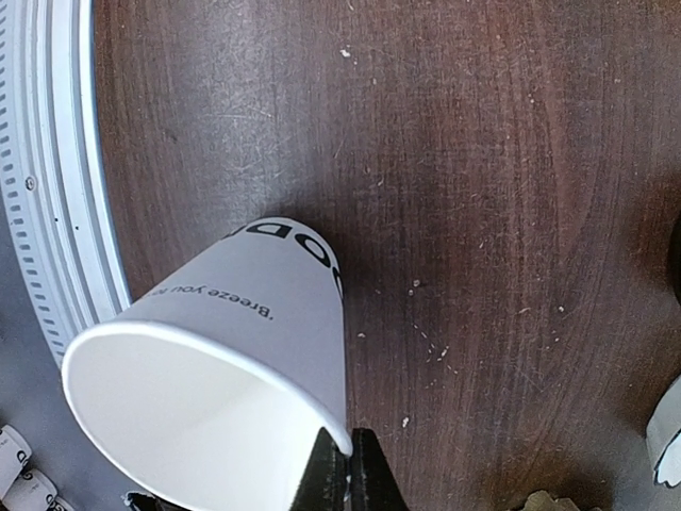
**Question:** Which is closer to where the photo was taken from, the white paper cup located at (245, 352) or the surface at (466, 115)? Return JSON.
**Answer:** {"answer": "white paper cup located at (245, 352)"}

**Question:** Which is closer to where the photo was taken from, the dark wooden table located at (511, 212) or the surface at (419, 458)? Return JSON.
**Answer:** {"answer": "dark wooden table located at (511, 212)"}

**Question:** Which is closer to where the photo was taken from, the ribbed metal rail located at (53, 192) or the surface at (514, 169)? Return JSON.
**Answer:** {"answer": "surface at (514, 169)"}

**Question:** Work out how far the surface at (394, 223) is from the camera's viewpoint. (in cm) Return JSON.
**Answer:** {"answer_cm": 18}

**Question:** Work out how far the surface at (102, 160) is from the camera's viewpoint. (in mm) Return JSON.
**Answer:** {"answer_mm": 184}

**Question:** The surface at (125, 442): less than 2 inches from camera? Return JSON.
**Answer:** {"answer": false}

